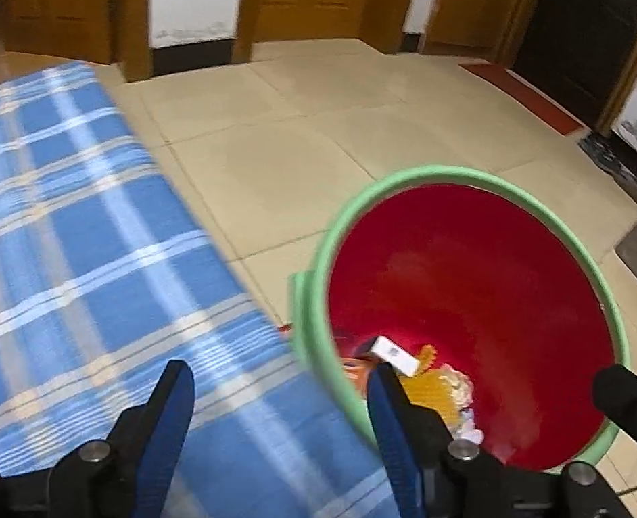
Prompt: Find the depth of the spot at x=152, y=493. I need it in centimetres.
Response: approximately 7.2 cm

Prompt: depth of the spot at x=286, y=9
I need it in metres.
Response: approximately 1.736 m

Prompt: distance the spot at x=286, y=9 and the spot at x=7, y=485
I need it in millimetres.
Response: approximately 2091 mm

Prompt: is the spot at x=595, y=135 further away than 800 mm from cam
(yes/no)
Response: yes

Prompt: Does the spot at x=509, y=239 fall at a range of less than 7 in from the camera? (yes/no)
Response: no

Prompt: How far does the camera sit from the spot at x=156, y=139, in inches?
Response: approximately 46.2 in

